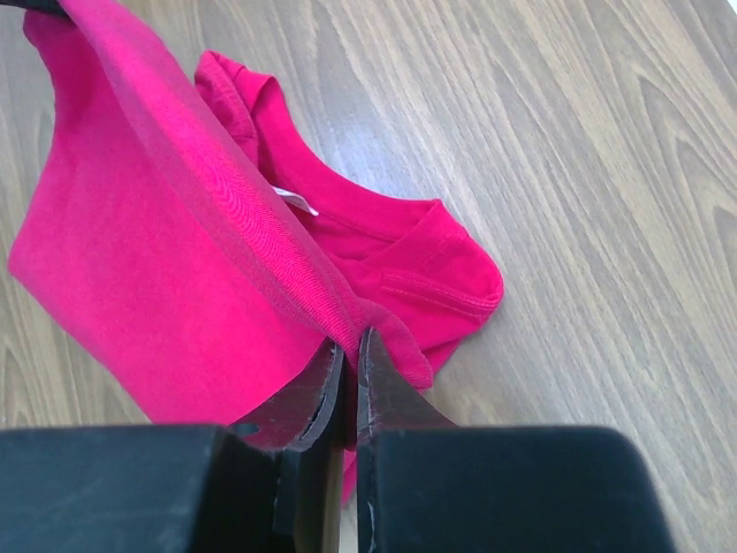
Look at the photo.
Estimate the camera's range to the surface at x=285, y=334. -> Around 24.6 cm.
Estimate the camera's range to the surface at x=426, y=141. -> Around 28.7 cm.
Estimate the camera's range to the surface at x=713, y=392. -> Around 23.8 cm.
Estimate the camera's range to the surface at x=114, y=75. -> Around 17.8 cm.
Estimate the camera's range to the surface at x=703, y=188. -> Around 25.6 cm.
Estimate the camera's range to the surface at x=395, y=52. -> Around 30.2 cm.
